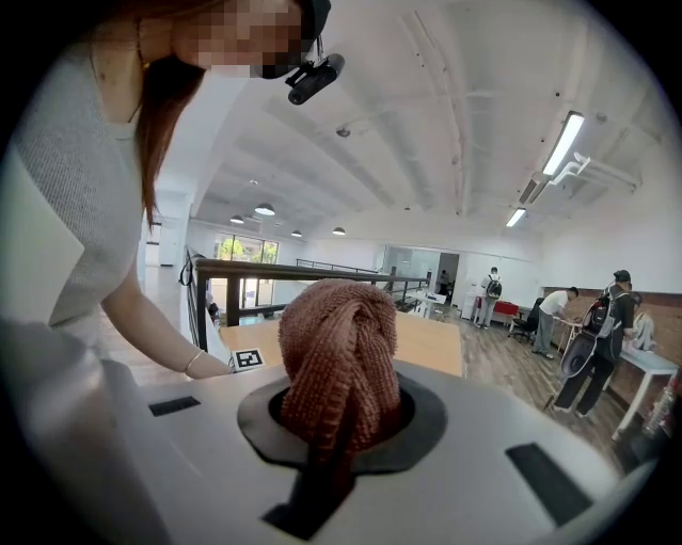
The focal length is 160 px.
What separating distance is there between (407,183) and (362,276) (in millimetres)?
4342

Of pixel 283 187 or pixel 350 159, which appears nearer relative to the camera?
pixel 350 159

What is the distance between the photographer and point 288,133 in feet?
9.819

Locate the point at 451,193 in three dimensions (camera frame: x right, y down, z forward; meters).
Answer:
(3.365, -2.433, 4.040)

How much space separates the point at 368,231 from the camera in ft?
22.591

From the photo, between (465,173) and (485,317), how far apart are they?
12.645 ft

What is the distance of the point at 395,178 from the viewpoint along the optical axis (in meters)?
4.316

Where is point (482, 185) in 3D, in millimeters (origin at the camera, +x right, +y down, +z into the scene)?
(3529, -2220, 2931)

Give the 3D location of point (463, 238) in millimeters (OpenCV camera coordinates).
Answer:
(4464, -1268, 4952)

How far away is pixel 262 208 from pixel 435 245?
6219 millimetres

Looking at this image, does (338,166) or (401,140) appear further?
(338,166)

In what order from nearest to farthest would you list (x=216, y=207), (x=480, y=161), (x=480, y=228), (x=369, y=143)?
(x=480, y=161) → (x=369, y=143) → (x=480, y=228) → (x=216, y=207)

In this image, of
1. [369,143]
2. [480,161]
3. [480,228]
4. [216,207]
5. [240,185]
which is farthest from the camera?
[216,207]

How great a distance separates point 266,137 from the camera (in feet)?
10.076

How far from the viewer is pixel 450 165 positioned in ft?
9.444

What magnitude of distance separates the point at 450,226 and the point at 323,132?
528.3 centimetres

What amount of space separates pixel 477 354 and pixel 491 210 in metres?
4.571

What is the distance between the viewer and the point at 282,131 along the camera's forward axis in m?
2.916

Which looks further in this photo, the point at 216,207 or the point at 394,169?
the point at 216,207

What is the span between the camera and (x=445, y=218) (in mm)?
5374

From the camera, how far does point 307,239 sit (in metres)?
7.589

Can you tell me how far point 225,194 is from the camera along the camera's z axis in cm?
608.5

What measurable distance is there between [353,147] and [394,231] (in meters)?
3.944
